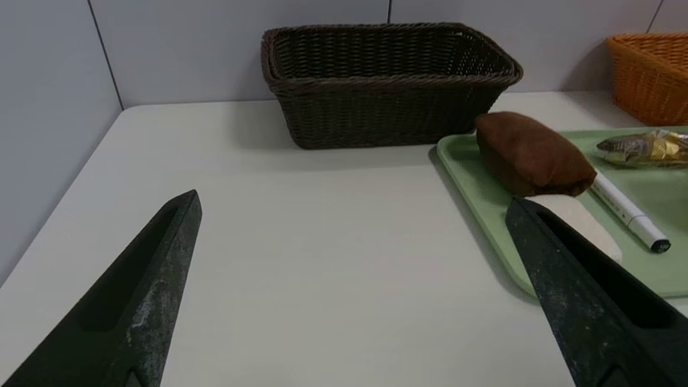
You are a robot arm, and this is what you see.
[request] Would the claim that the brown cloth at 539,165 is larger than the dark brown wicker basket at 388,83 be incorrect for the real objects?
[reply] yes
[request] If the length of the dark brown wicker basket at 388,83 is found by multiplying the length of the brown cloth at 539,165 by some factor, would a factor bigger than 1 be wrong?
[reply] no
